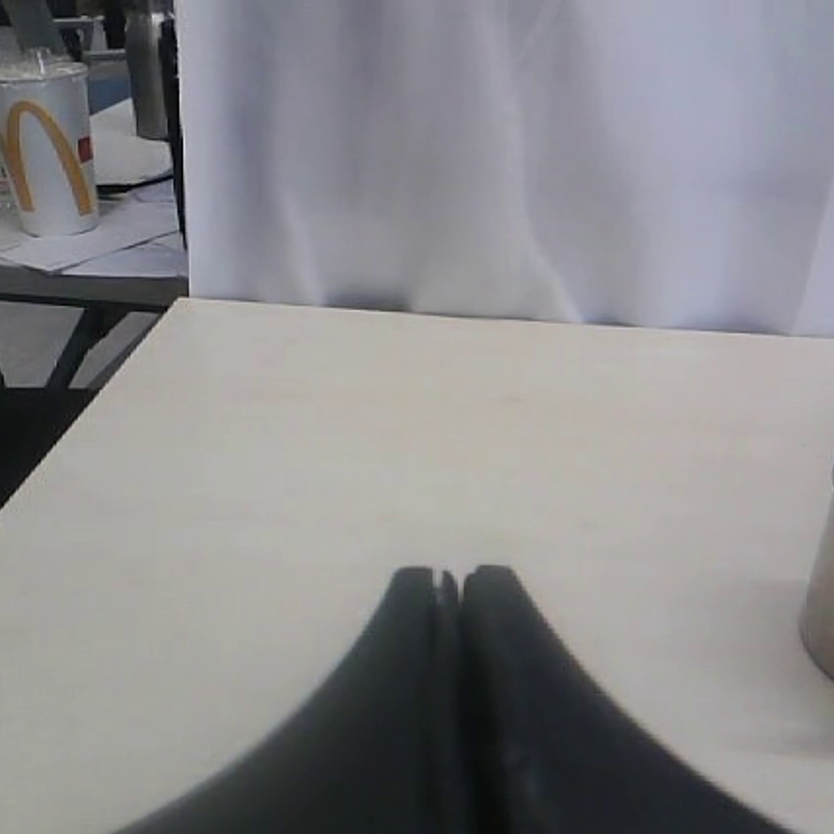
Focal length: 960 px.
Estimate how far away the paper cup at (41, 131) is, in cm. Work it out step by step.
Physical span: about 15.2 cm
Opposite edges: (26, 57), (62, 235)
Apparent span = sqrt((62 - 26)^2 + (235 - 57)^2) = 182 px
Depth = focal length * physical span / apparent span = 960 * 15.2 / 182 = 80.2 cm
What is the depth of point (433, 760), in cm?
7.4
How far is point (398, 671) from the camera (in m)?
0.09
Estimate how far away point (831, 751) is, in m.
0.36
